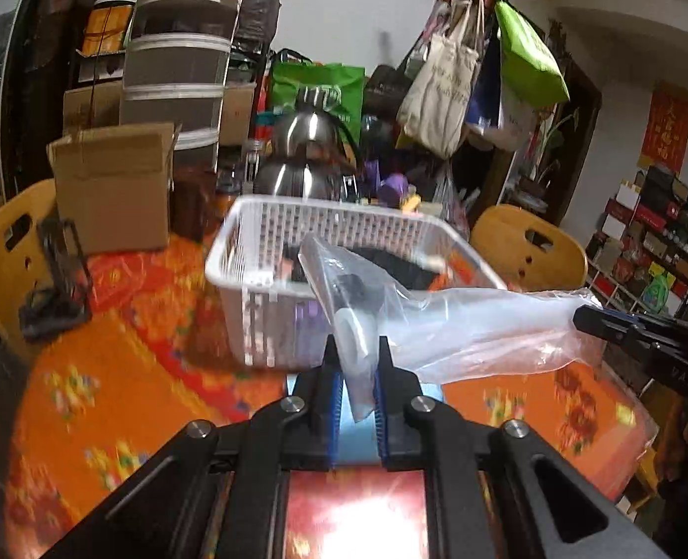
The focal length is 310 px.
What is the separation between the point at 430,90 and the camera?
812 millimetres

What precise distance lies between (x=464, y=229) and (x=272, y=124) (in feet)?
2.66

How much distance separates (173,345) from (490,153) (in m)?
1.21

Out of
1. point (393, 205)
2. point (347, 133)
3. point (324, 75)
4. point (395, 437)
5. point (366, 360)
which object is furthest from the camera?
point (324, 75)

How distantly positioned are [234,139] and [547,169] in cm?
224.9

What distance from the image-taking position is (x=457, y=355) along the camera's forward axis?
0.15 metres

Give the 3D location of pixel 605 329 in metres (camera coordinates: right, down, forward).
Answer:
(0.173, 0.036, 0.145)

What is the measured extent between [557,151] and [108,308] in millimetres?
2875

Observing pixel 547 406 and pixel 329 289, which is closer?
pixel 329 289

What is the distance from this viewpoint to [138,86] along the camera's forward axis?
15.26 inches

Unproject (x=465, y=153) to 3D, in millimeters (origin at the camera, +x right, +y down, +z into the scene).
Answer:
(458, -471, 1013)

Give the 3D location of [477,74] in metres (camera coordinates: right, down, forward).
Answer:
(0.414, -0.637, 0.727)

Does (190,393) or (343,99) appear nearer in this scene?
(190,393)

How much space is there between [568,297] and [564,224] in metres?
3.43

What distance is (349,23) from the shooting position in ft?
3.66

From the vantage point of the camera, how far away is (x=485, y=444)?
66 mm

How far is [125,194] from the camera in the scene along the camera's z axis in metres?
0.37

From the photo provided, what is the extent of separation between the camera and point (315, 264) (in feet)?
0.38

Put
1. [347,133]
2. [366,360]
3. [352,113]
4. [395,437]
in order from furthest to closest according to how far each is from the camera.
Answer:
[352,113], [347,133], [366,360], [395,437]

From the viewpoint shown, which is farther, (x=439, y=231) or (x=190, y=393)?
(x=439, y=231)

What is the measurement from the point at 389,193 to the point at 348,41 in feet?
3.46

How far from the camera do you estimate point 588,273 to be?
2.21m

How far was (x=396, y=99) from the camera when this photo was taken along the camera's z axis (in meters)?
1.18
